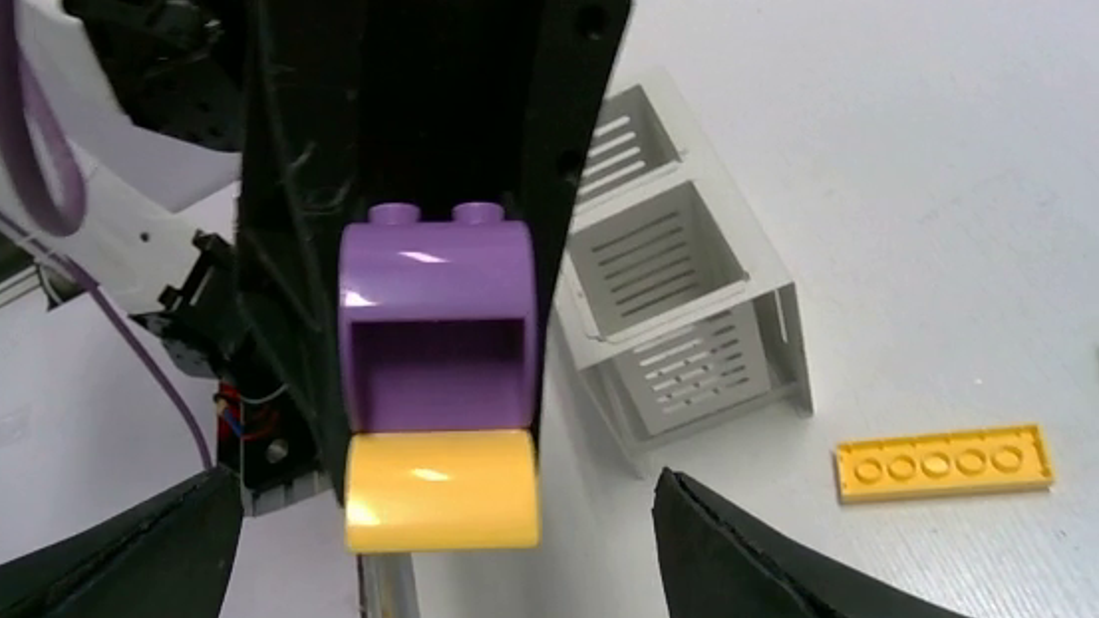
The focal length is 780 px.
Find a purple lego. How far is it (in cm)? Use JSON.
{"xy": [436, 310], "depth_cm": 12.7}
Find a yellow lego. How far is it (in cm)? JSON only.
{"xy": [984, 460], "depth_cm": 39.1}
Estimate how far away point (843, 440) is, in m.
0.44
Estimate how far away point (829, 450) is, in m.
0.44
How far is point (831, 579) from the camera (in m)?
0.09
